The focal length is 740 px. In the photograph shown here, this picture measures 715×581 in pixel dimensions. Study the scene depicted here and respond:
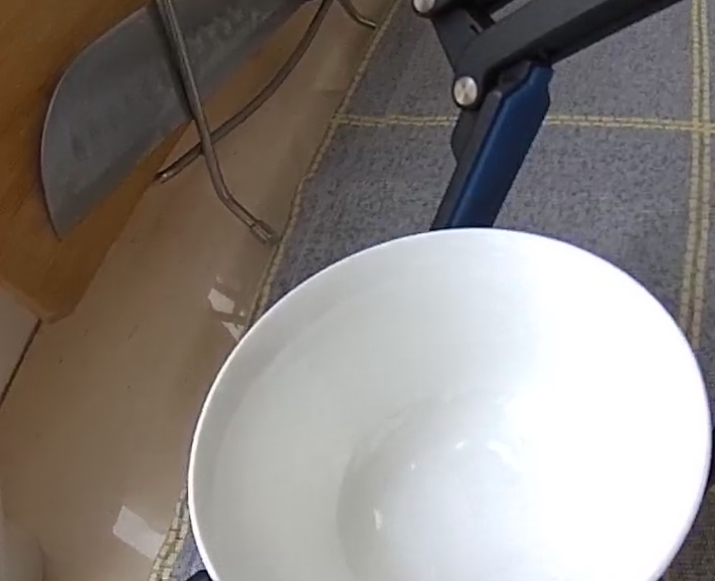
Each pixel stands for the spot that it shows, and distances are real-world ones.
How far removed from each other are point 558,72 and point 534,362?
19.2 cm

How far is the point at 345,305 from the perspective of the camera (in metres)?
0.179

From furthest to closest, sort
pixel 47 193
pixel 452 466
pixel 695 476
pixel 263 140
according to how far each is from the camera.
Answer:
pixel 263 140, pixel 47 193, pixel 452 466, pixel 695 476

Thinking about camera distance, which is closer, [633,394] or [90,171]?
[633,394]

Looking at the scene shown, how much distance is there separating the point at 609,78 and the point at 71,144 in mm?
219

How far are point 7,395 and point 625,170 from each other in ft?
0.903

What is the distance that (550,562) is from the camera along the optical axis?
0.143 meters

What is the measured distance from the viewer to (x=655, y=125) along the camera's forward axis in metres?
0.276

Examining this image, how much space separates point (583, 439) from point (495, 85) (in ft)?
0.278

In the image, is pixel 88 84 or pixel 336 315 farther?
pixel 88 84

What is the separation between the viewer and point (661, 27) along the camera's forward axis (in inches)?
12.53

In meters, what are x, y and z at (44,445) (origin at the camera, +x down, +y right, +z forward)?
(0.058, -0.128, 0.277)

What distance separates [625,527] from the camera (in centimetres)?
13.1

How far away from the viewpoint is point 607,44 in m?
0.319

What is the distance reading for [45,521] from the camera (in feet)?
0.827

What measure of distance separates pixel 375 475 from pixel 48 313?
12.6 centimetres

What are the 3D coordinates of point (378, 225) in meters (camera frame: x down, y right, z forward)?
(-0.025, 0.008, 0.285)

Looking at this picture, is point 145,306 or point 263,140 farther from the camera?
point 263,140

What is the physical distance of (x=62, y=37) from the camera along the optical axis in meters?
0.238

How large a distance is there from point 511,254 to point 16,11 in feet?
0.611

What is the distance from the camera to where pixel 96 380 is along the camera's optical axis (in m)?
0.288

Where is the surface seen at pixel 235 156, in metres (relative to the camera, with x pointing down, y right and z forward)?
(-0.064, -0.058, 0.346)

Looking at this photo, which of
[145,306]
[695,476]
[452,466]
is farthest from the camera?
[145,306]
